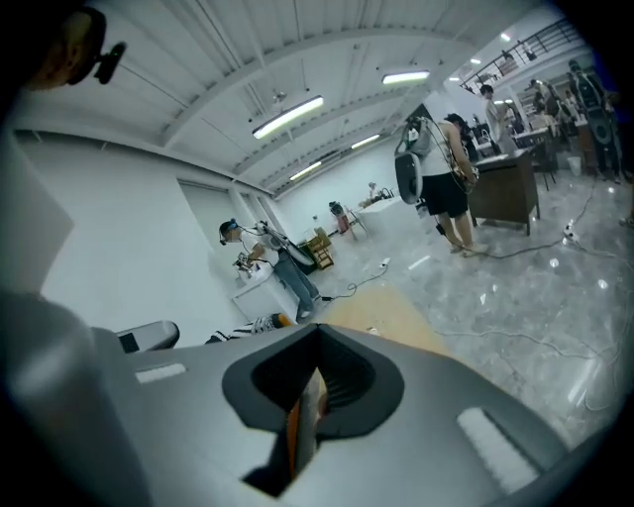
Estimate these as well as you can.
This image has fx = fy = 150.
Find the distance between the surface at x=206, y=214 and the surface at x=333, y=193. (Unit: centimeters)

361 cm.

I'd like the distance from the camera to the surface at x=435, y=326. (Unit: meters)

0.82 m.

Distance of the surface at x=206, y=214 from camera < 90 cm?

No.

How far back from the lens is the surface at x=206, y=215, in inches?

77 in.

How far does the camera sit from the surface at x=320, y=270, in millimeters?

3097 mm.

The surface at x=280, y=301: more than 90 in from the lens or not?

No.

